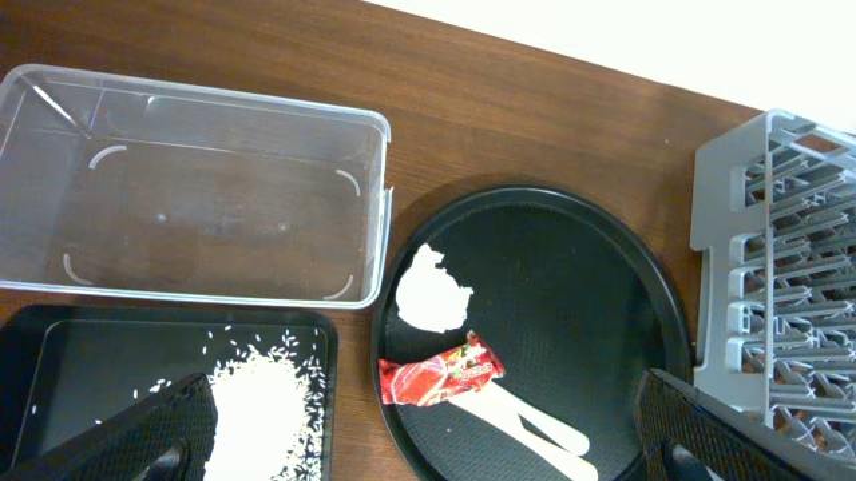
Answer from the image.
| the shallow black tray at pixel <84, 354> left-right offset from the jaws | left: 314 mm |
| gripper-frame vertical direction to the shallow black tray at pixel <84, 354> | down |
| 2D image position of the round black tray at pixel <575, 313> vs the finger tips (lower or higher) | higher |
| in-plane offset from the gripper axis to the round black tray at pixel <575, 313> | right: 165 mm; down: 224 mm |
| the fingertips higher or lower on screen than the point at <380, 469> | higher |
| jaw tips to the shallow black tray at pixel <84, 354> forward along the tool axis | 231 mm |
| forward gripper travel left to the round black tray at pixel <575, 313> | 344 mm |
